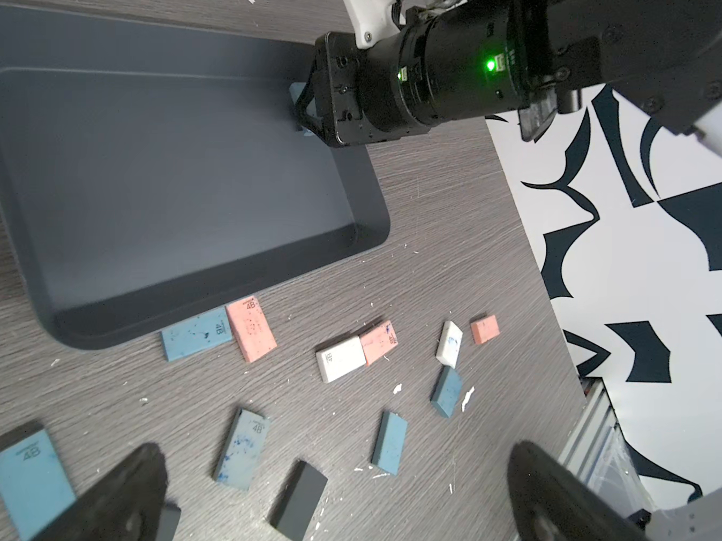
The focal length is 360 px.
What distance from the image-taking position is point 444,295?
1.471ft

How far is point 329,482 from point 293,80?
34.8 centimetres

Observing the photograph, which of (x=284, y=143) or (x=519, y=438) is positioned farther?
(x=519, y=438)

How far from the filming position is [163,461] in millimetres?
94

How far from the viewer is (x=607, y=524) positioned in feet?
0.234

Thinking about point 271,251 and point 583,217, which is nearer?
point 271,251

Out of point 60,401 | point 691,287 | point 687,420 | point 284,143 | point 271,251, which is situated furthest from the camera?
point 687,420

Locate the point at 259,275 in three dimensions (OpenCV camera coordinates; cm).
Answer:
(-8.4, 0.3, 28.6)

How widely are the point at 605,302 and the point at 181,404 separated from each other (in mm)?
669

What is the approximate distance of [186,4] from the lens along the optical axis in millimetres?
291

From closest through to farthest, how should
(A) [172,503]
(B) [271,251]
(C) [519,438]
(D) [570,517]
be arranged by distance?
(D) [570,517]
(A) [172,503]
(B) [271,251]
(C) [519,438]

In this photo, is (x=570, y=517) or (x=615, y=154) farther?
(x=615, y=154)

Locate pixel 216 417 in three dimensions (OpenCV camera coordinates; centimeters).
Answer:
(-10.2, 9.6, 24.4)

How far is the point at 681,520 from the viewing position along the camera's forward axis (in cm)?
31.1

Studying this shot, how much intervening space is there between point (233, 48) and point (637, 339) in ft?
2.319

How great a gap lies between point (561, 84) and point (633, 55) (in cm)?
2.8

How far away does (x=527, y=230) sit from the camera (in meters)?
0.691

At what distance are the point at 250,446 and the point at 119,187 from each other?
19.0 cm

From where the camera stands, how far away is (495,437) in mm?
454

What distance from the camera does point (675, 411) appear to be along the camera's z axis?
62.6 cm

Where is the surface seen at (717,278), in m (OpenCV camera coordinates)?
(0.491, 0.010, 0.545)

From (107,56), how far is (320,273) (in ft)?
0.726

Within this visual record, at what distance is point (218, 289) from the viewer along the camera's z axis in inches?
10.25
